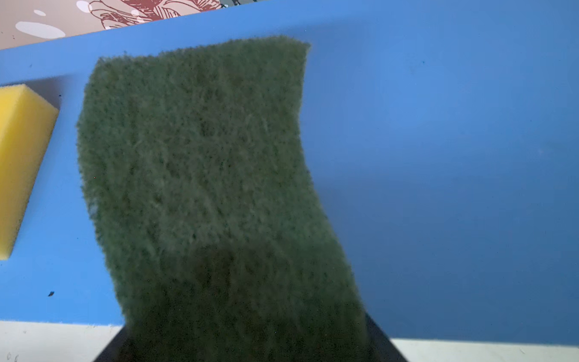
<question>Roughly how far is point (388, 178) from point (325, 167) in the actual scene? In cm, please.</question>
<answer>approximately 3.1 centimeters</answer>
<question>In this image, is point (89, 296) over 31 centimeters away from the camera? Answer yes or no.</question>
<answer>no</answer>
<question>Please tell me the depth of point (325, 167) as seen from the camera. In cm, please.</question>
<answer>approximately 15.7 centimeters</answer>
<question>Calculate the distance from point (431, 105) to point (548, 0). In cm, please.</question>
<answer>approximately 9.4 centimeters</answer>
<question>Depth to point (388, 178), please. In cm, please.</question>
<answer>approximately 15.2 centimeters</answer>
